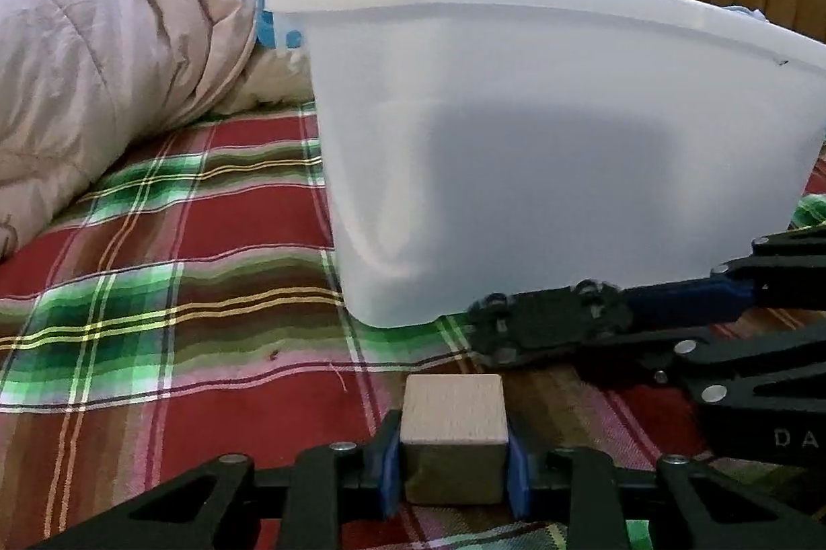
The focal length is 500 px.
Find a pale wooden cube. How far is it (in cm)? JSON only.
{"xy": [453, 448], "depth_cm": 12.2}
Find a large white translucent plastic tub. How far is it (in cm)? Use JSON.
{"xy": [553, 150], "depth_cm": 16.6}
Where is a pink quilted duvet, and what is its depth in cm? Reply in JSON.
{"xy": [48, 84], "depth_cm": 23.0}
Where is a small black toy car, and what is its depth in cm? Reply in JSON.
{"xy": [549, 318], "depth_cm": 18.9}
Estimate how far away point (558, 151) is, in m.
0.167
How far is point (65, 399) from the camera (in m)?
0.158
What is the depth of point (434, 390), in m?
0.139
